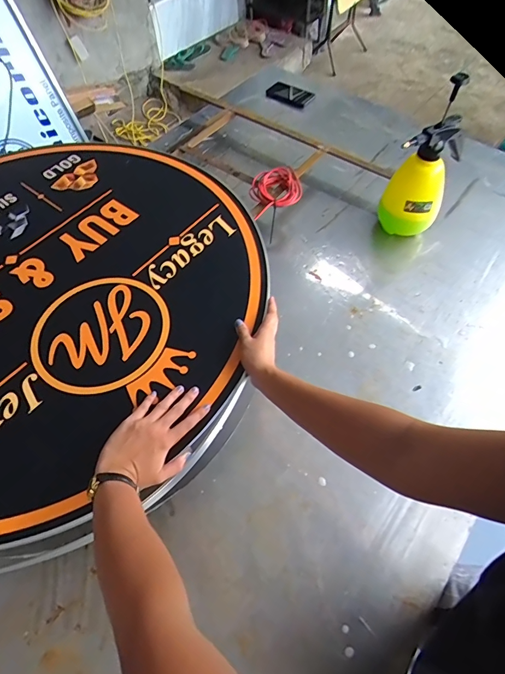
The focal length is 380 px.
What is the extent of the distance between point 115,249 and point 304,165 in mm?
783

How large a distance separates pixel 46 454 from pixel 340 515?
47.7cm

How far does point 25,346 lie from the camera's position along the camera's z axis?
660 mm

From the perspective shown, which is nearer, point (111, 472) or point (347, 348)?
point (111, 472)

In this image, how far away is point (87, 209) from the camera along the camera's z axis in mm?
853

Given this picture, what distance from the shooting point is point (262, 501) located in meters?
0.665

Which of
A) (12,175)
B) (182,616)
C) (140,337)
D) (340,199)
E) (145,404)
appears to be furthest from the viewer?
(340,199)

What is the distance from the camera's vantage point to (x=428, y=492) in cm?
38.0

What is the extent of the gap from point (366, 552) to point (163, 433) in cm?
38.8

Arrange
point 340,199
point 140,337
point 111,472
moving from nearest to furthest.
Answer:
point 111,472
point 140,337
point 340,199

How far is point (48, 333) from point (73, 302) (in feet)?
0.246

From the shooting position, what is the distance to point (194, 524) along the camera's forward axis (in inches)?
25.77

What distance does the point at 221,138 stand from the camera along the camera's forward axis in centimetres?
131.8

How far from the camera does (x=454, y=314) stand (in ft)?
2.831

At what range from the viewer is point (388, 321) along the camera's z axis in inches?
33.70

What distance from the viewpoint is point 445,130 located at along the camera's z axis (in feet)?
2.639

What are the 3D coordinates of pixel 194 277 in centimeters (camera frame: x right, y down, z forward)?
(-11.4, -11.8, 75.8)

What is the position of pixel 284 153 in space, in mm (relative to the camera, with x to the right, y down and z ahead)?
(108, -621, 1300)

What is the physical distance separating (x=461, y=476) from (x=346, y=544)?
352 mm

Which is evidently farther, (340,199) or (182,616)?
(340,199)

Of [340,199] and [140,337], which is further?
[340,199]

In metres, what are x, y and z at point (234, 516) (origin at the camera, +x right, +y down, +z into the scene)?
(-0.031, 0.306, 0.656)

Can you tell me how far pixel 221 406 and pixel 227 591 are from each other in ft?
0.959
